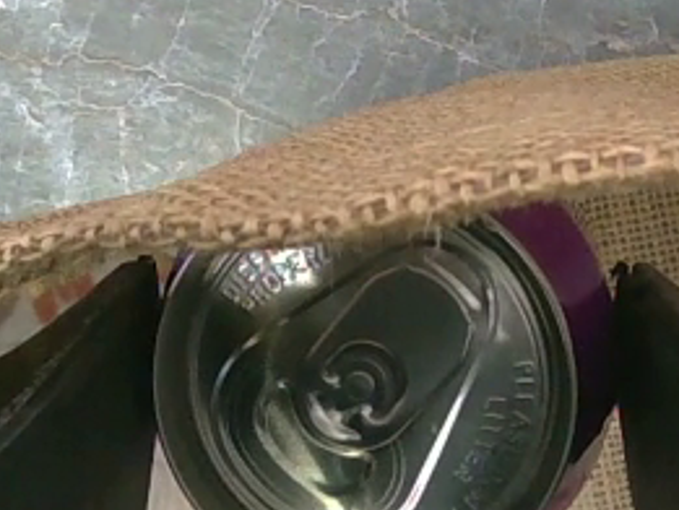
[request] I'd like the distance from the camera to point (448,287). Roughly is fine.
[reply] 5 inches
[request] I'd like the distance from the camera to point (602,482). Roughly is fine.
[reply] 3 inches
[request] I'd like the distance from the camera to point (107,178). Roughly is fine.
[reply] 10 inches
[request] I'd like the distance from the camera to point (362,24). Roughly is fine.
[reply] 9 inches
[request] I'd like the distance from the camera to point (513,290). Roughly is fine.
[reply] 5 inches
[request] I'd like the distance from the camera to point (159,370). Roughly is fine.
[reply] 5 inches
